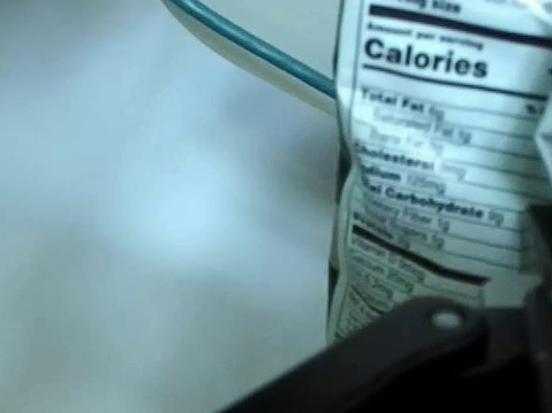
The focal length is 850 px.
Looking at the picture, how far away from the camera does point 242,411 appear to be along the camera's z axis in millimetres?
103

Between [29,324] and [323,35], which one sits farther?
[29,324]

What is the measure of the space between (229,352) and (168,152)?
0.255 m

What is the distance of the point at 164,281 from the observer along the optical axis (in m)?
1.036

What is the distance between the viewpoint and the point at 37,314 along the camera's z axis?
98.8 centimetres

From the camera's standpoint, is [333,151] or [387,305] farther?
[333,151]

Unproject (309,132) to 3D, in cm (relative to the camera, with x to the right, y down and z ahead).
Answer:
(4.6, -9.8, 112.4)

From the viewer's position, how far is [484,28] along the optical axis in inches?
5.68

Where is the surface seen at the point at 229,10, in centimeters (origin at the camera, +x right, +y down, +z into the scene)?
(-2.3, -10.2, 44.7)

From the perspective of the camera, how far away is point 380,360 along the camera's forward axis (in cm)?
11.0

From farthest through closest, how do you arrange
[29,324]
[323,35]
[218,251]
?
[218,251] → [29,324] → [323,35]

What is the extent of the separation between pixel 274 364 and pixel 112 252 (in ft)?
0.765

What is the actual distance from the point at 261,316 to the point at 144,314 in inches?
5.41

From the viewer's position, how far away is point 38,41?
3.429 ft

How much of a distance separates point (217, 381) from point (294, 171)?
11.01 inches

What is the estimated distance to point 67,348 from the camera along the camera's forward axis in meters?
0.990

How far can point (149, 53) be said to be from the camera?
3.555 ft

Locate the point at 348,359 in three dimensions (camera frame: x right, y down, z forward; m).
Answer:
(0.010, 0.020, 0.111)

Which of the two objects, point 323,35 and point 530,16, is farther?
point 323,35

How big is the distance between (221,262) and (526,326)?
3.115 feet

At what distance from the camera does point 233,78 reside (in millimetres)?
1110

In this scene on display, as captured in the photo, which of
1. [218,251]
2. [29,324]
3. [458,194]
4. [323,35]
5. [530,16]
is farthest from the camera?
[218,251]

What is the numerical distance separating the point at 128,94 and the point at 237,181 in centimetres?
16.8
